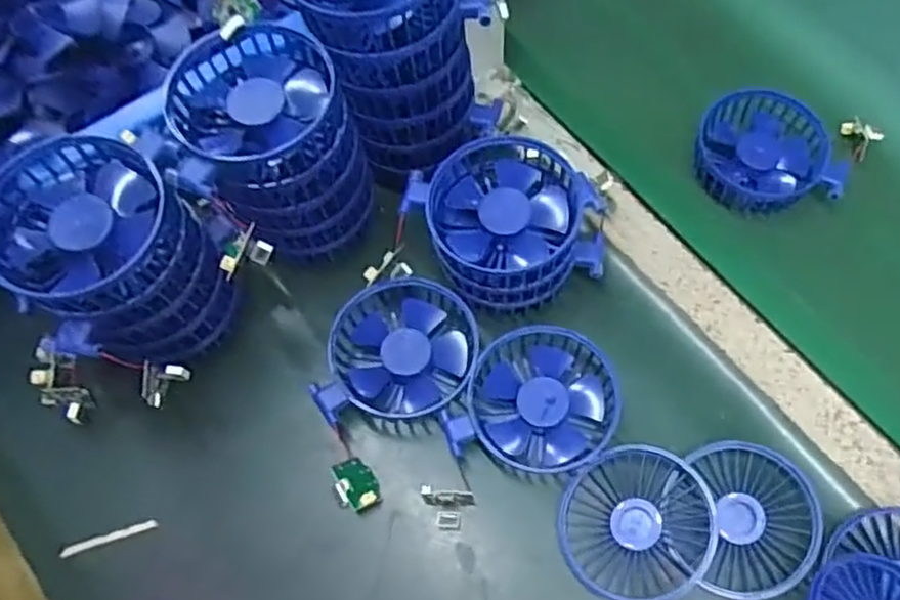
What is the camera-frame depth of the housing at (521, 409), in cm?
43.1
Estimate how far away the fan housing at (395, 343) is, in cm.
44.1
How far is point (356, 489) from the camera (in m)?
0.411
